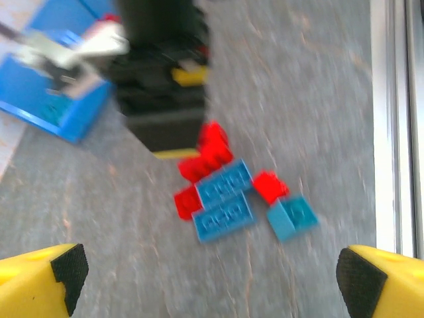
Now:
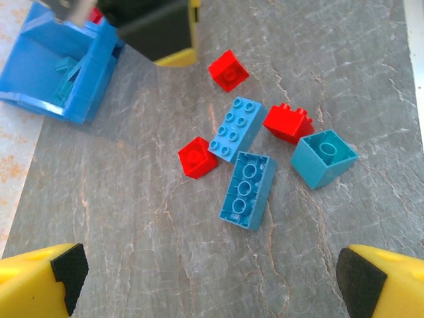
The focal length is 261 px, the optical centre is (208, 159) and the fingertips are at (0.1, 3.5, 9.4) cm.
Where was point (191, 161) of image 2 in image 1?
[185, 205]
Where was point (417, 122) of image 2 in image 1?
[373, 209]
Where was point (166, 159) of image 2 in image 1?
[157, 196]
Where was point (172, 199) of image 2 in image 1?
[160, 235]
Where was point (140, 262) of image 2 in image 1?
[121, 291]
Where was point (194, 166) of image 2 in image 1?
[187, 210]
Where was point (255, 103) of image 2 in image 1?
[247, 163]
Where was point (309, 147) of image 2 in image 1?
[282, 207]
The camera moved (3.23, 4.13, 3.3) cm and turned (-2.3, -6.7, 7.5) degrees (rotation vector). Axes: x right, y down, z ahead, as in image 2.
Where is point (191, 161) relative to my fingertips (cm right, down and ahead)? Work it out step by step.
In image 1: (185, 205)
Lens distortion: small
Without the rotation = (185, 205) rotated by (2.3, 6.7, -7.5) degrees = (221, 195)
Parallax in y = 195 − 161 = 34 px
Pixels from centre = 195 − 159 = 36 px
Depth = (focal length × move down − pixels from centre × move ahead) / parallax = (261 × 4.13 − 36 × 3.3) / 34 = (1077.93 − 118.8) / 34 = 959.13 / 34 = 28.2 cm
Right of the camera = (x − centre x) × depth / focal length = (191 − 208) × 28.2 / 261 = -1.8 cm
Down from the camera = (y − centre y) × depth / focal length = (161 − 159) × 28.2 / 261 = 0.2 cm
From the fingertips = (right, down, depth) − fingertips = (-1.8, 0.2, 28.2) − (0.1, 3.5, 9.4) = (-1.9, -3.3, 18.8) cm
Between the fingers? no
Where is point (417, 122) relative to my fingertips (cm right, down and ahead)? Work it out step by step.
In image 1: (373, 209)
Lens distortion: small
Without the rotation = (373, 209) rotated by (2.3, 6.7, -7.5) degrees = (423, 176)
Parallax in y = 176 − 122 = 54 px
Pixels from centre = 176 − 159 = 17 px
Depth = (focal length × move down − pixels from centre × move ahead) / parallax = (261 × 4.13 − 17 × 3.3) / 54 = (1077.93 − 56.1) / 54 = 1021.83 / 54 = 18.9 cm
Right of the camera ≈ 15.3 cm
Down from the camera ≈ -2.7 cm
From the fingertips = (right, down, depth) − fingertips = (15.3, -2.7, 18.9) − (0.1, 3.5, 9.4) = (15.2, -6.2, 9.5) cm
Between the fingers? no
